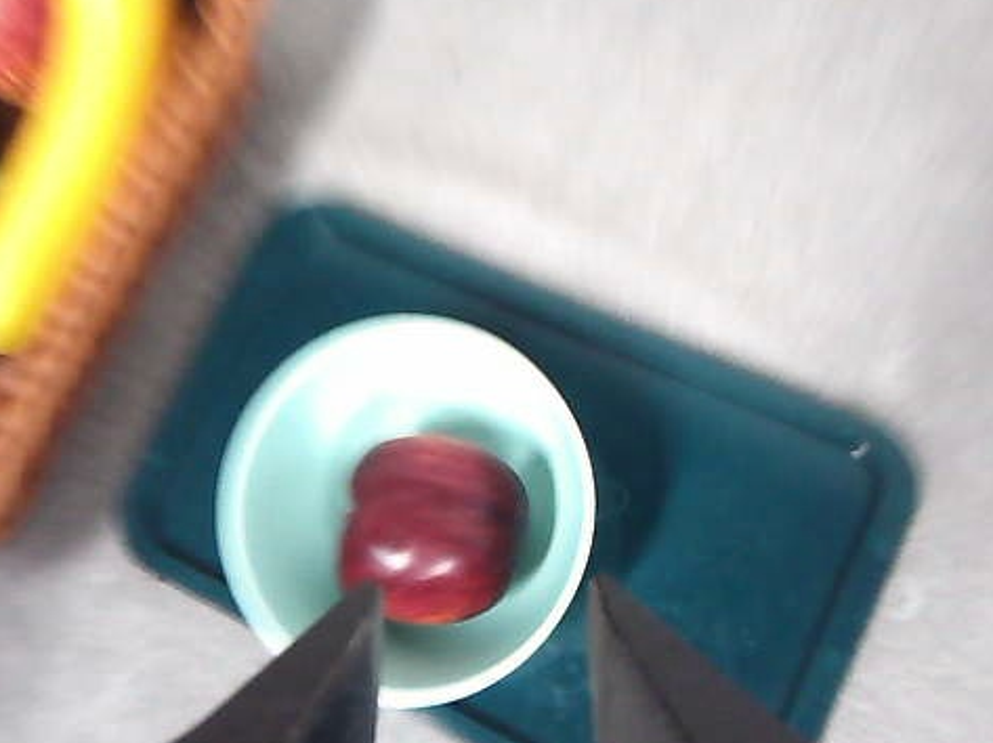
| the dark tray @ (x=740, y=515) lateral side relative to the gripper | Right. |
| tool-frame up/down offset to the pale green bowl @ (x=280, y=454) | Down by 6.9 cm. |
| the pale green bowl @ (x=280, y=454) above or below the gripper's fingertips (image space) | Above. |
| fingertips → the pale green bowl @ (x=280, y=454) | 21.6 cm. |
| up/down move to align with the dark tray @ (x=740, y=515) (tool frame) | Down by 9.1 cm. |
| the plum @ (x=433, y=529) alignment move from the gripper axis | Left by 1.6 cm, then down by 7.9 cm. |
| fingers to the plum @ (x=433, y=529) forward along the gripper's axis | 15.9 cm. |
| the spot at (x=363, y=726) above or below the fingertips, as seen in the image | Below. |
